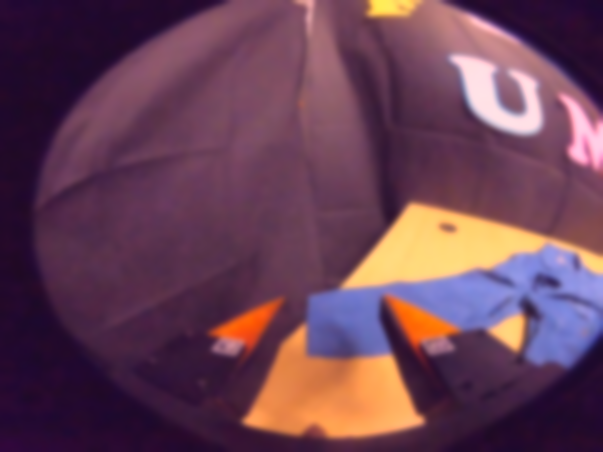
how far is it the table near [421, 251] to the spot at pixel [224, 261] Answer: 48.9 centimetres.
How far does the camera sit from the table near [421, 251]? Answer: 35.2 centimetres.
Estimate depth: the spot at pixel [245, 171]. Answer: 51.5 centimetres.
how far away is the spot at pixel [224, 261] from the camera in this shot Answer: 51.7 centimetres.
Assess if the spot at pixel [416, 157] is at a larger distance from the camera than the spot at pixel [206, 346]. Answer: Yes.
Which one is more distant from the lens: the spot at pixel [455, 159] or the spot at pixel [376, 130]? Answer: The spot at pixel [376, 130].
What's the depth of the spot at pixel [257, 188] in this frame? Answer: 55.3 centimetres.
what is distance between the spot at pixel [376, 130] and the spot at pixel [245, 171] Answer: 44.5 centimetres.
